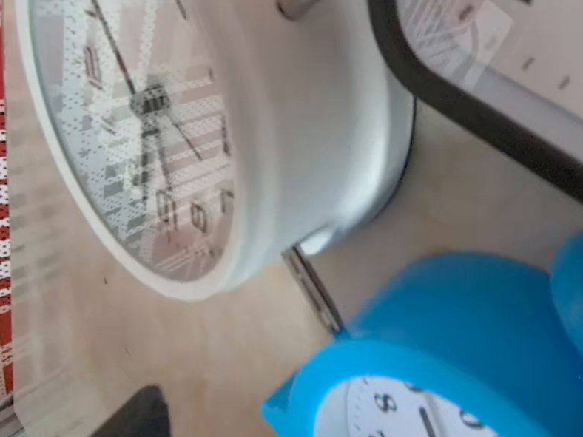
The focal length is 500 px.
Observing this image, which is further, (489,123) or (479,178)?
(479,178)

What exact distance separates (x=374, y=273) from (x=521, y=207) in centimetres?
6.1

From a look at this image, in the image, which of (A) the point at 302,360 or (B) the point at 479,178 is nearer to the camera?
(B) the point at 479,178

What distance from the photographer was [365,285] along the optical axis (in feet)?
0.574

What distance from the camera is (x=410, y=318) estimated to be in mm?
117

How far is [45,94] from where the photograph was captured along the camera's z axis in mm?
169

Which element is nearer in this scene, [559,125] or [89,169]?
[559,125]

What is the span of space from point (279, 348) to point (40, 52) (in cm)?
14.0

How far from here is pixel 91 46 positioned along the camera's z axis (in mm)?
155

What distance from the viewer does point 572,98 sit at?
2.75 inches

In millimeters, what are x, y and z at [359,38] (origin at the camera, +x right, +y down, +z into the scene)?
(16, -41, 115)

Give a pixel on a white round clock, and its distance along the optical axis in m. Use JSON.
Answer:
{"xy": [162, 83], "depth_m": 0.138}

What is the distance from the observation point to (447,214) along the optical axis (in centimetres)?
13.8

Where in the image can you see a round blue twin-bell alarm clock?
[477, 431]

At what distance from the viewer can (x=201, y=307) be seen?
0.885 feet

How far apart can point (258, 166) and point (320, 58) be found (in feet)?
0.088

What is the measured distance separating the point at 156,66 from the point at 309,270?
0.297ft

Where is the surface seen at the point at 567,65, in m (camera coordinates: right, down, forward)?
(0.043, -0.022, 0.069)

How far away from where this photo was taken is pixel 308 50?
4.24 inches
